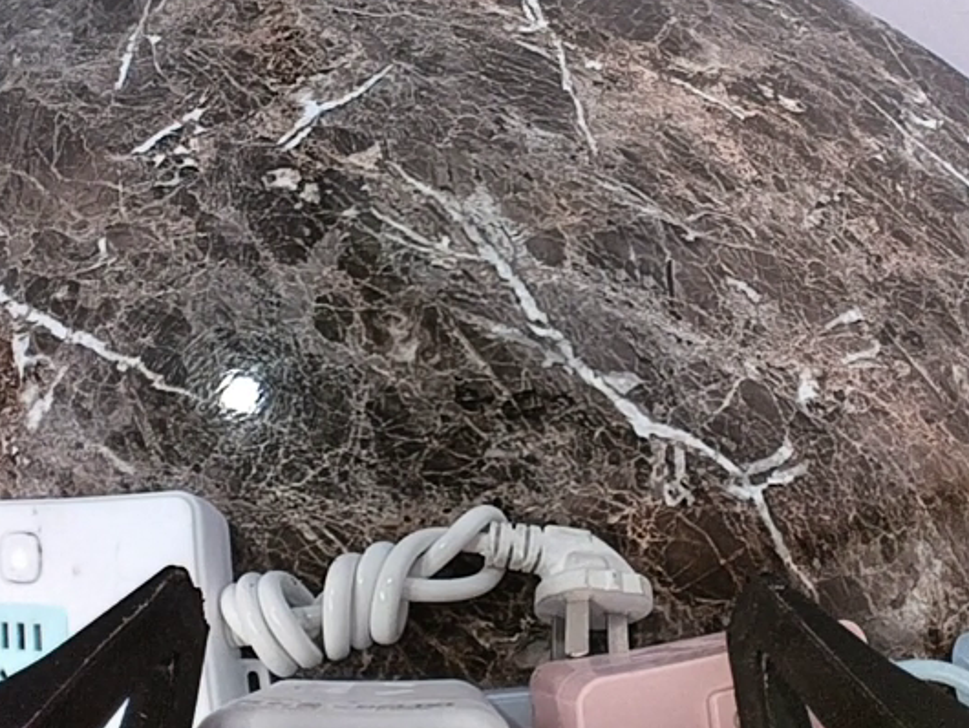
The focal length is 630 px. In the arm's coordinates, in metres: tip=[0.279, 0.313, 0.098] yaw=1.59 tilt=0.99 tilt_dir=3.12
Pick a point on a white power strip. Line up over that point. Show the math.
White power strip: at (2, 578)
Where the gripper would land: (454, 625)
Error right in the image ~ -0.133 m
Error up in the image ~ -0.004 m
Image right, in the arm's axes = (cos(yaw), sin(yaw)) = (cos(1.59), sin(1.59)) = (-0.019, 1.000)
Image up, in the arm's axes = (-sin(yaw), cos(yaw)) = (-1.000, -0.019)
Move = error right * image right + error up * image up = -0.133 * (-0.019, 1.000) + (-0.004) * (-1.000, -0.019) = (0.007, -0.133) m
New position = tip + move = (0.279, 0.313) + (0.007, -0.133) = (0.286, 0.180) m
Distance to move = sqrt(0.007**2 + (-0.133)**2) = 0.133 m
Already lined up (within 0.02 m)? 0.133 >= 0.02, so no
